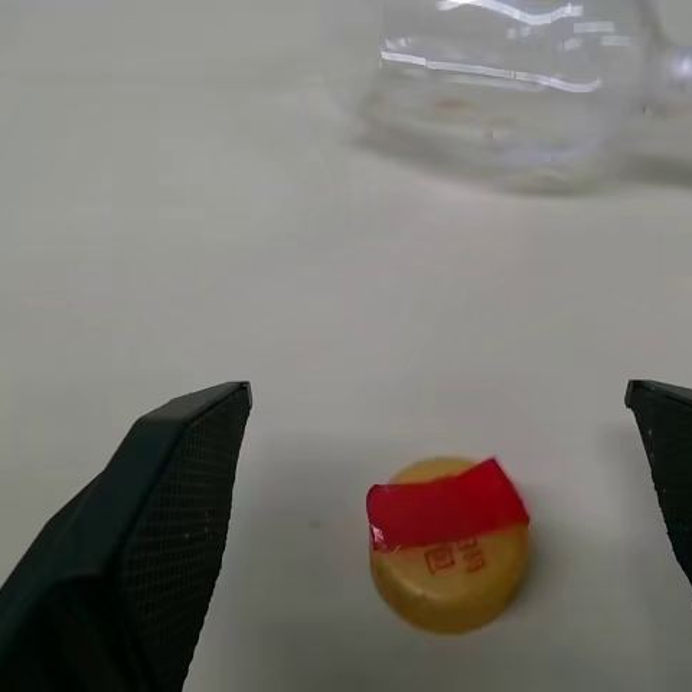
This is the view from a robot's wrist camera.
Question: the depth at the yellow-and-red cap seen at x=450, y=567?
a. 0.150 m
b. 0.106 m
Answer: b

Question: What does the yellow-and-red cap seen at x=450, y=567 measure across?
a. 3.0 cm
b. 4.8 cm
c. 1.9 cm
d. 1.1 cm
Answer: a

